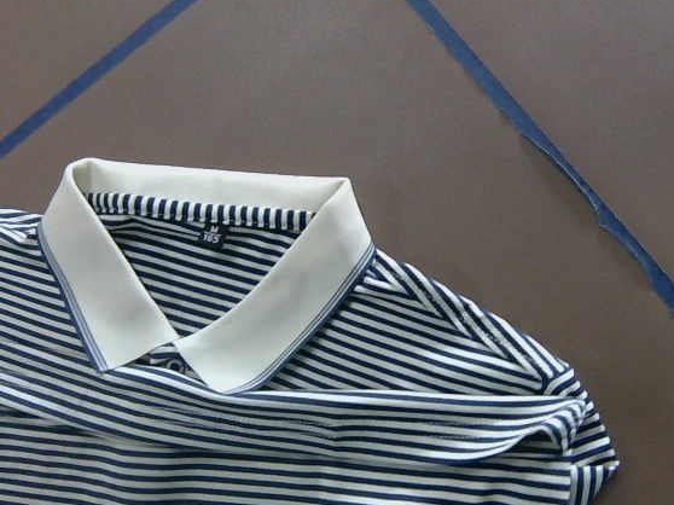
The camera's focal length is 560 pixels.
Jaw opening for the collar located at (234,353)?
A: 2.7 centimeters
B: 21.6 centimeters
C: 5.4 centimeters
D: 10.8 centimeters
-> D
How long is the collar located at (234,353), as best you can tell?
A: 23.6 centimeters
B: 8.1 centimeters
C: 16.5 centimeters
D: 11.6 centimeters
-> C
